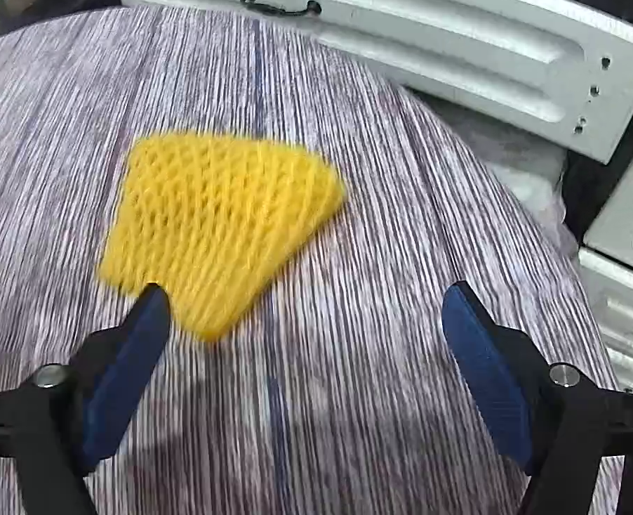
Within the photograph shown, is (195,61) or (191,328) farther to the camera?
(195,61)

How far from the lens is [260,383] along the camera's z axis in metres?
0.156

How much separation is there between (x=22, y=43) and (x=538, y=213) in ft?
1.944

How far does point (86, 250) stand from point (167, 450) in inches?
4.09

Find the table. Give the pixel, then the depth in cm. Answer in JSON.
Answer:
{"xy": [62, 110], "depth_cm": 24.9}

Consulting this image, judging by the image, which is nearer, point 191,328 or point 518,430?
point 518,430

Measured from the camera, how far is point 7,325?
0.170m

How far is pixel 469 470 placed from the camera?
13.2 cm

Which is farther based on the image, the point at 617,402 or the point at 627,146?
the point at 627,146

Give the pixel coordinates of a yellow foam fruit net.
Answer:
[222, 209]

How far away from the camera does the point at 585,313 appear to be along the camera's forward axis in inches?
6.05

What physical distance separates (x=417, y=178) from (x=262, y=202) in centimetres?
7.5

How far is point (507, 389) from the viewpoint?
82 mm

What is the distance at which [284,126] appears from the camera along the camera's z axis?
220 mm

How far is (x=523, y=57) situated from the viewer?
12.95 inches

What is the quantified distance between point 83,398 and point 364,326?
0.110 metres

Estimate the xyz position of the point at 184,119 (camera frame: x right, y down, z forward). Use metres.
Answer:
(-0.076, -0.077, 0.230)

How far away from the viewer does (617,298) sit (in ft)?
1.593

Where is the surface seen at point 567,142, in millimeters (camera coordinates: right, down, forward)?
(256, -105, 373)
